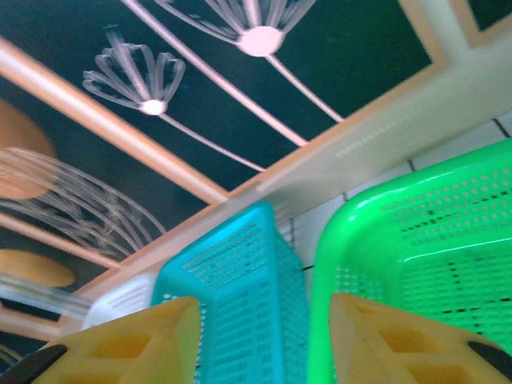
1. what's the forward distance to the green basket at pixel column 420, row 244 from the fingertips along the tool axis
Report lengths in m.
Something like 0.201 meters.
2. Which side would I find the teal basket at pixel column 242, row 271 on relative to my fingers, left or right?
I'm going with left.
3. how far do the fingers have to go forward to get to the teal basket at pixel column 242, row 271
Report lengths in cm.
Estimated 33.4 centimeters.
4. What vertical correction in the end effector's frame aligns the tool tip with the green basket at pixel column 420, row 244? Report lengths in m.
Move 0.118 meters down.
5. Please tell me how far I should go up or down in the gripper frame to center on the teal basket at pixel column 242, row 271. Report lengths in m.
Move 0.266 meters down.
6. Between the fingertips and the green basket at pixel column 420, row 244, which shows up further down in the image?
The fingertips are further down in the image.
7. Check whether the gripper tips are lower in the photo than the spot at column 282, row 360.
No.
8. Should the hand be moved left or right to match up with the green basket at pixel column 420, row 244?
Right, that's it.
